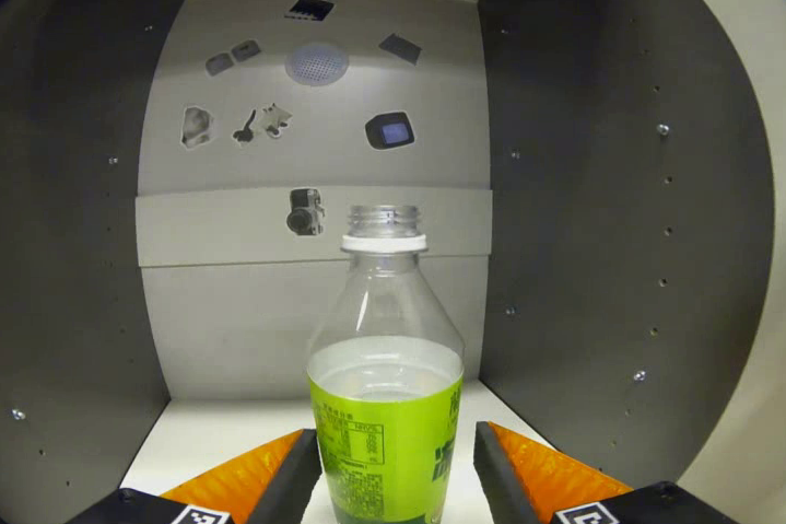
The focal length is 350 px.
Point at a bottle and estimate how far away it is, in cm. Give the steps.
Pixel: (385, 344)
Edges: (309, 379), (461, 379)
Apparent size = 461 - 309 = 152 px
Physical size ≈ 5.6 cm
Distance = focal length * physical size / apparent size = 350 * 5.6 / 152 = 12.9 cm
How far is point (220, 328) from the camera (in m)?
0.306
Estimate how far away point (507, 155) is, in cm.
30.7
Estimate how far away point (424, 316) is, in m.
0.130
